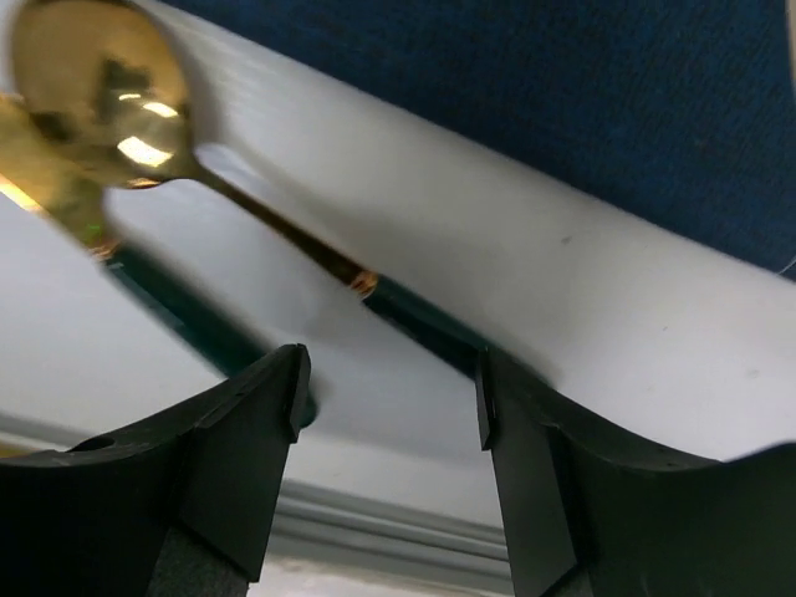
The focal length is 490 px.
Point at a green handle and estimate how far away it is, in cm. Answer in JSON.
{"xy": [228, 347], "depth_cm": 15.1}
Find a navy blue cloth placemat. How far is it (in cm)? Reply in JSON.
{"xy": [656, 105], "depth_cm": 12.2}
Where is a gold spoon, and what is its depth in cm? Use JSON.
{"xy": [101, 81], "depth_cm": 11.1}
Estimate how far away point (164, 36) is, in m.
0.11
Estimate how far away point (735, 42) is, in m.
0.12
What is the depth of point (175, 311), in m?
0.14
